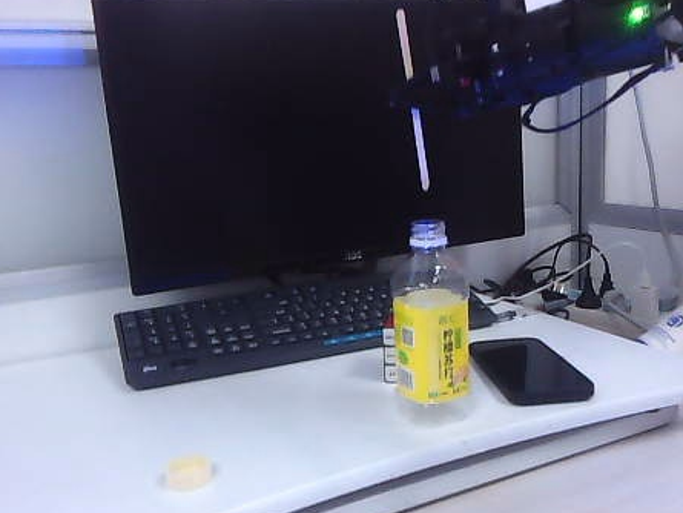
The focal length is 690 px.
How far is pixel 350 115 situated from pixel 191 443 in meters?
0.455

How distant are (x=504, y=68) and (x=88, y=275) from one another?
0.594 m

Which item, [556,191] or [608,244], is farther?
[556,191]

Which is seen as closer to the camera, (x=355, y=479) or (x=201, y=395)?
(x=355, y=479)

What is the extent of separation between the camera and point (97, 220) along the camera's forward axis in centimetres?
88.2

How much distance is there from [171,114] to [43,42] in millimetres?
173

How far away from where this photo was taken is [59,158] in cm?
85.4

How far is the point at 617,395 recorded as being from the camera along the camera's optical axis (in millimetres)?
637

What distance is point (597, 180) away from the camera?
1126 mm

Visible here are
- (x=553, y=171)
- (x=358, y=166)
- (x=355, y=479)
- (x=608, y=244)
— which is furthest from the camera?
(x=553, y=171)

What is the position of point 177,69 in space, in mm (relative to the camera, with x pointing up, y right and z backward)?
(209, -184, -788)

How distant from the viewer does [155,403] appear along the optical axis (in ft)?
2.252

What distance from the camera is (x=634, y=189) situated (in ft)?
3.557

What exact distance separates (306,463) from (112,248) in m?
0.467

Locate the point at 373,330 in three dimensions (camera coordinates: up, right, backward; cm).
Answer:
(-8.7, 3.8, -81.2)

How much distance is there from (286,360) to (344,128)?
29.8cm

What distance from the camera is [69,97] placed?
0.852 metres

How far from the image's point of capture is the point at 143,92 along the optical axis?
777 millimetres

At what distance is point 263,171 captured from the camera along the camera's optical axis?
2.752 feet

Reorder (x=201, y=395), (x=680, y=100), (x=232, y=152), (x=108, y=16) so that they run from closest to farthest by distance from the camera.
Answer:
(x=201, y=395)
(x=108, y=16)
(x=232, y=152)
(x=680, y=100)

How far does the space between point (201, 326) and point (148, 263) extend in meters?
0.095

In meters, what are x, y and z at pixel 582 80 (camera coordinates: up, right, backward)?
(0.118, 0.161, -0.466)

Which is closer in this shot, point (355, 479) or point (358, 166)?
point (355, 479)
